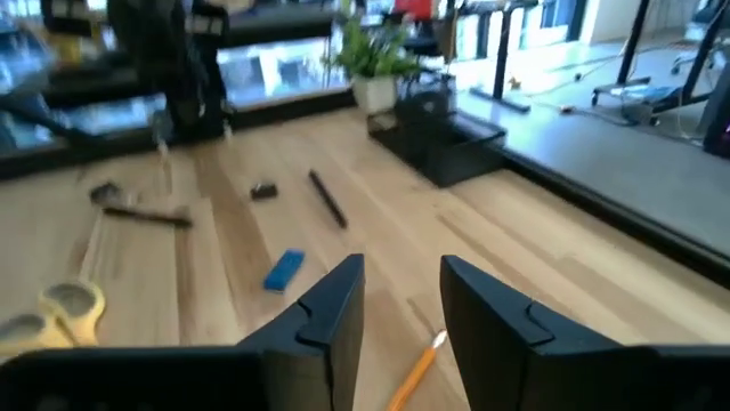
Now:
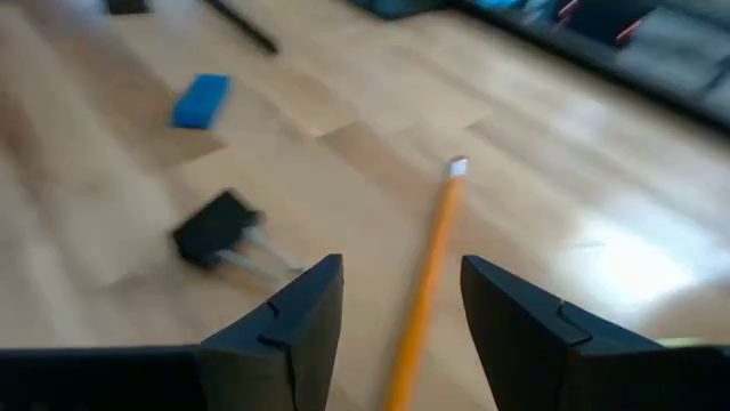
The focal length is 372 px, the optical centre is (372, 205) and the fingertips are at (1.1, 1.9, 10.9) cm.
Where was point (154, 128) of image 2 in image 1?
[252, 290]
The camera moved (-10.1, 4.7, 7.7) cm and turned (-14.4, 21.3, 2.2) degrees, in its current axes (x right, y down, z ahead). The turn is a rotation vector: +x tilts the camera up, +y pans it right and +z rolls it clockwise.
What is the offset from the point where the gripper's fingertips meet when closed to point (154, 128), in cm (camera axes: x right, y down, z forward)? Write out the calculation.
In image 1: (252, 290)
Lens distortion: small
With the camera's turn undone = (252, 290) rotated by (14.4, -21.3, -2.2) degrees = (78, 210)
Disparity in y = 210 - 128 = 82 px
Pixels from centre = 210 - 205 = 5 px
Depth = (focal length * move down - pixels from centre * move ahead) / disparity = (372 * 4.7 - 5 * 7.7) / 82 = (1748.4 - 38.5) / 82 = 1709.9 / 82 = 20.9 cm
Right of the camera ~ -12.4 cm
Down from the camera ~ -4.4 cm
From the fingertips = (right, down, depth) - fingertips = (-12.4, -4.4, 20.9) - (1.1, 1.9, 10.9) = (-13.5, -6.3, 10.0) cm
Is that point where the fingertips would close? no
